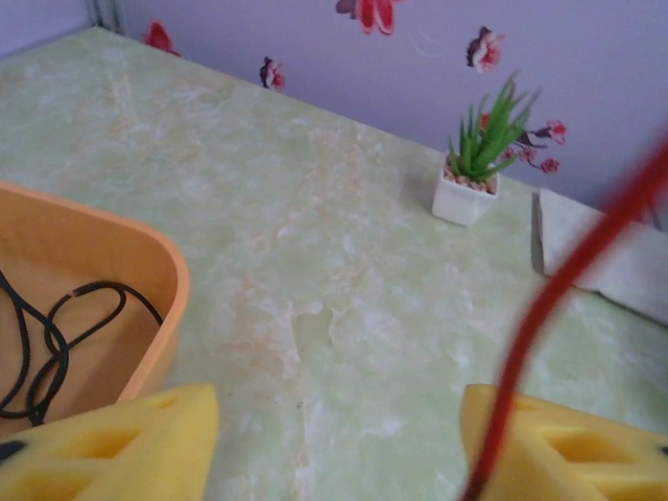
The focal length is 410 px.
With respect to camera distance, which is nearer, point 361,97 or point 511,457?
point 511,457

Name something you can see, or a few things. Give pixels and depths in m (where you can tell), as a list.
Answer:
- small potted plant (475,167): 0.350 m
- red cable (546,297)
- folded cloth (605,262)

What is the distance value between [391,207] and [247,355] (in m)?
0.198

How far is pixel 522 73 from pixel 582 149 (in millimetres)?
119

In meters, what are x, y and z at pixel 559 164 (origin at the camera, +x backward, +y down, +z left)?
(-0.500, -0.105, -0.278)

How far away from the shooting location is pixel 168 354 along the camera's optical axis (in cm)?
21.1

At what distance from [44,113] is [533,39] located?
1.623 ft

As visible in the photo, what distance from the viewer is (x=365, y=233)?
355mm

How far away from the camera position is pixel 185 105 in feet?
1.428

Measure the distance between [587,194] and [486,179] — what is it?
0.240m

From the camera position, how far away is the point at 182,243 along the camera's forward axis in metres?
0.311

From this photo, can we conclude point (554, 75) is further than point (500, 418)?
Yes

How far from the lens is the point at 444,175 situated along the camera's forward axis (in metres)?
0.362

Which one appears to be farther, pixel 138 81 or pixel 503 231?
pixel 138 81

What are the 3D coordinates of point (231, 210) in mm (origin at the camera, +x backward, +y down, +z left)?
(-344, -33, 86)

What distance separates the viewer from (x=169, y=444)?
6.7 centimetres

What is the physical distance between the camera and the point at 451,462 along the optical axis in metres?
0.239

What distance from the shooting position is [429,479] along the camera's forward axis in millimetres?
230
